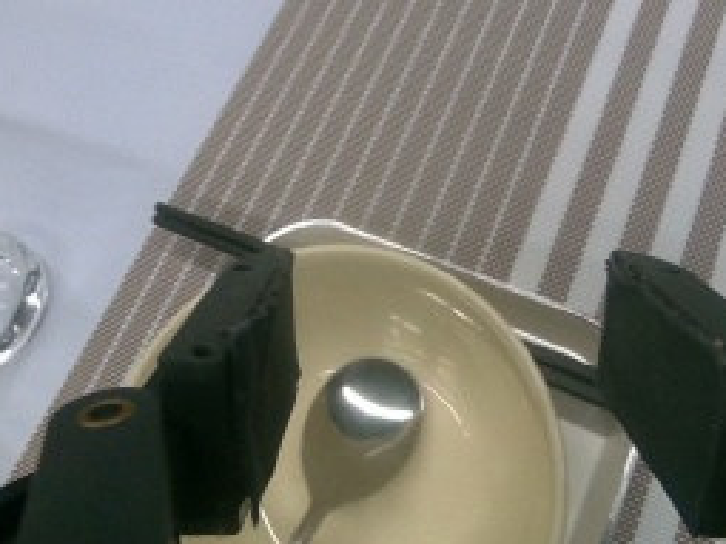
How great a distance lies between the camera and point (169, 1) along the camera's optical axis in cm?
32.1

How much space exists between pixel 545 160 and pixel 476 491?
0.130 meters

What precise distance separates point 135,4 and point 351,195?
0.172 m

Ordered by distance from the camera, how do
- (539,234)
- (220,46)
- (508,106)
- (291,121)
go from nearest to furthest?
(539,234)
(508,106)
(291,121)
(220,46)

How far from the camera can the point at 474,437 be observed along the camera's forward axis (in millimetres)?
201

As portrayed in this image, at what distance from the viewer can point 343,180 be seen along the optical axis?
0.263 meters

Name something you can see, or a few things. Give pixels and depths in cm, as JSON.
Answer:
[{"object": "bowl", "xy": [431, 391], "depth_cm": 20.9}]

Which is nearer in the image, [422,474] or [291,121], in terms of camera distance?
[422,474]

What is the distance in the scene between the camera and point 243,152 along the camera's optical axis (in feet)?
0.914

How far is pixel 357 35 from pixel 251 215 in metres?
0.100

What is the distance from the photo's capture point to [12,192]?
0.982 ft

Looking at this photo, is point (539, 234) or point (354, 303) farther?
point (539, 234)

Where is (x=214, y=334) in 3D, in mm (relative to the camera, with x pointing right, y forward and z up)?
(-17, 74, -7)

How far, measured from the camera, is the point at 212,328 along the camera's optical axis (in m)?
0.076

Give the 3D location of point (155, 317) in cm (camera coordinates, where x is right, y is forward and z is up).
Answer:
(-8.5, 25.9, -1.9)

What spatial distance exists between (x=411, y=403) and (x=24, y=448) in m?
0.161

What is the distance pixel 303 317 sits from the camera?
7.81 inches

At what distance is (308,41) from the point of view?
29.2cm
